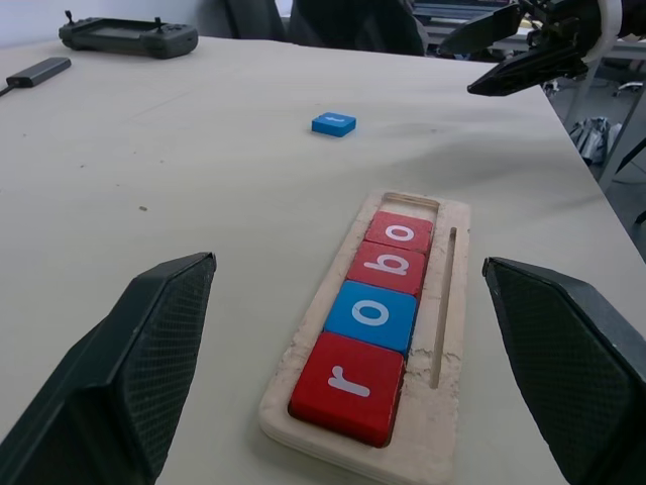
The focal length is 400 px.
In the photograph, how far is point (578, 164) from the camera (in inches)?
11.48

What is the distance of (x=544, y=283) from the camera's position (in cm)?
7.8

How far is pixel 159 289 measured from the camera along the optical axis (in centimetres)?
7.2

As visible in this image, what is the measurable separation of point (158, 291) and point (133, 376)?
0.016m

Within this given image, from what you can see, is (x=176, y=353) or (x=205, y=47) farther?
(x=205, y=47)

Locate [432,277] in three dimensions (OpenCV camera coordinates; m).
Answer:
(0.049, 0.014, 0.177)

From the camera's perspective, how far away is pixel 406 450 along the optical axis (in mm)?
111

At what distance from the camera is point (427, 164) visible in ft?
0.973

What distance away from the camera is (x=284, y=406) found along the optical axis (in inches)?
4.80

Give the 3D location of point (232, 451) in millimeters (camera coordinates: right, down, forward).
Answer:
(-27, 62, 118)

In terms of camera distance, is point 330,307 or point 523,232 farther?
point 523,232

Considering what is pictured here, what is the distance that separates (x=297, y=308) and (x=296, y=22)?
1189mm

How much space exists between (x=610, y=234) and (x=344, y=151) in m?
0.185

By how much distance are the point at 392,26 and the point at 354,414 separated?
98.1 cm

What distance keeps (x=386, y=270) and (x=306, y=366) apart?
6.2 centimetres

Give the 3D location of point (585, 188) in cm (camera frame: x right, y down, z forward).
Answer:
(18.1, -3.9, 27.0)

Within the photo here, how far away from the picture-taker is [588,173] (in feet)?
0.928

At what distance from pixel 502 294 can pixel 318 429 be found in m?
0.065

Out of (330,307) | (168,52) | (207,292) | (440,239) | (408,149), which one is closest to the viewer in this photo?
(207,292)

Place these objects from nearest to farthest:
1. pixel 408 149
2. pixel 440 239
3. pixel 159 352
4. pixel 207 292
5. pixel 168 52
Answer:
pixel 159 352 → pixel 207 292 → pixel 440 239 → pixel 408 149 → pixel 168 52

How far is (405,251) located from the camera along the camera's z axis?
0.185 meters

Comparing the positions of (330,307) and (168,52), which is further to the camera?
(168,52)

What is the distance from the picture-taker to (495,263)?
0.104m
